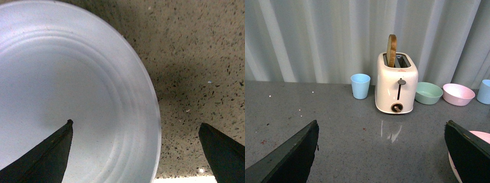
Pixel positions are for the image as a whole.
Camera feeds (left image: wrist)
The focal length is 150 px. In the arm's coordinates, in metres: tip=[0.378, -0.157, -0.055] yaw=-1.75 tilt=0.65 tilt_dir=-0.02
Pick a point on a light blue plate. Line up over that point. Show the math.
Light blue plate: at (57, 76)
Spot straight below the gripper: (136, 123)
Gap right in the image ≈ -0.075 m
Gap up in the image ≈ 0.042 m
Image right, in the arm's axes = (cos(yaw), sin(yaw)) = (cos(-1.75), sin(-1.75)) = (-0.178, -0.984)
Image up, in the arm's axes = (-sin(yaw), cos(yaw)) = (0.984, -0.178)
Move = gap right × image right + gap up × image up = -0.075 × (-0.178, -0.984) + 0.042 × (0.984, -0.178) = (0.055, 0.066) m
Target = tip + move = (0.378, -0.157) + (0.055, 0.066) = (0.433, -0.091) m
Length of the move = √(0.055² + 0.066²) = 0.086 m
Lined up before the move (within 0.02 m)? 0.086 ≥ 0.02, so no
